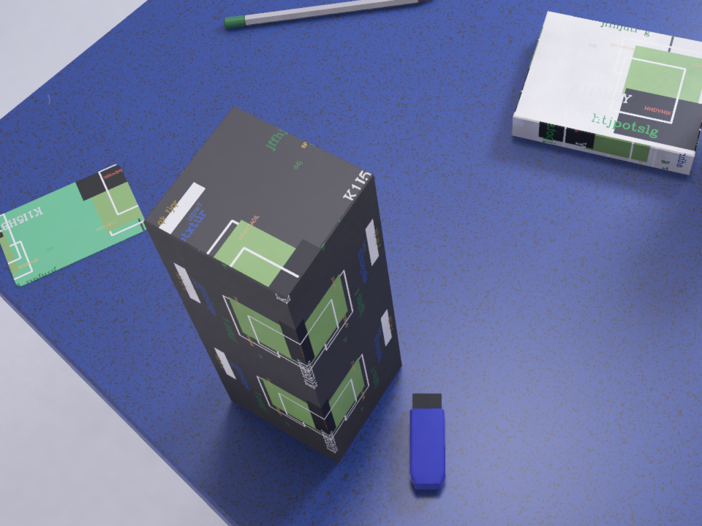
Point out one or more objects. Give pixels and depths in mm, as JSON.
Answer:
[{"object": "card", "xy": [69, 225], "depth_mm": 761}, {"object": "box", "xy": [613, 93], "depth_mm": 743}]

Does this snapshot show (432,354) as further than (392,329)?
Yes

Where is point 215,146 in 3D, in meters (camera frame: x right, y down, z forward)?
(-0.058, -0.050, 0.529)

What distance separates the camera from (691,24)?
78.8 cm

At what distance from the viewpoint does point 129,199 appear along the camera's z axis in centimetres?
76.5

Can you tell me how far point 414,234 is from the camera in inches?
28.97

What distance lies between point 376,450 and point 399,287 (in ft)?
0.328

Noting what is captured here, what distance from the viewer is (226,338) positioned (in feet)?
1.945

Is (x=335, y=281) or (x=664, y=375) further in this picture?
(x=664, y=375)

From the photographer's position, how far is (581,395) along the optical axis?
67.9 cm

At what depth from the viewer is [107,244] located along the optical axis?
0.752 m

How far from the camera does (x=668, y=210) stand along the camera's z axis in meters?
0.727

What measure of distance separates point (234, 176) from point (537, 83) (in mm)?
292

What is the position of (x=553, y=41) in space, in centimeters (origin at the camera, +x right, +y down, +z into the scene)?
(12.5, -13.8, 76.5)

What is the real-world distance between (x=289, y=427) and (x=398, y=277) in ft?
0.377

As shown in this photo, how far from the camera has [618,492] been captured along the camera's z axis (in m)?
0.652

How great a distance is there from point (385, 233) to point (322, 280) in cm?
22.2

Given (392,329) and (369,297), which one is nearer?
(369,297)
